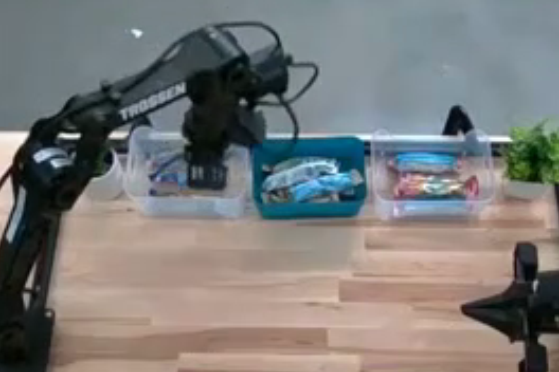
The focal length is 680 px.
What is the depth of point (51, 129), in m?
0.795
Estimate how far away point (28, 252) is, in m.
0.853
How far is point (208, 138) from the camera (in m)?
0.968
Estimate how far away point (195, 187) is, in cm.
97.1
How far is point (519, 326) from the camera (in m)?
0.872
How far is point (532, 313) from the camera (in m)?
0.890
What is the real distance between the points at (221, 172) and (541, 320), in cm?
47.9
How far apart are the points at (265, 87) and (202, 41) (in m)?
0.126
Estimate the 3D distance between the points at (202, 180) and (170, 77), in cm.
19.3
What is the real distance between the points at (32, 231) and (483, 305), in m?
0.585
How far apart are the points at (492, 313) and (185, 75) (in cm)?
49.5
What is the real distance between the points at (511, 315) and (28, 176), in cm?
62.0
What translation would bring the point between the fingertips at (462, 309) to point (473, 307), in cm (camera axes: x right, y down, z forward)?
1.2, -0.4, -0.8
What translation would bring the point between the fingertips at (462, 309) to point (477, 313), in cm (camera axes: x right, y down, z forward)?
1.6, 0.4, -1.5
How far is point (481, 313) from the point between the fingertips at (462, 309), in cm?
2.7
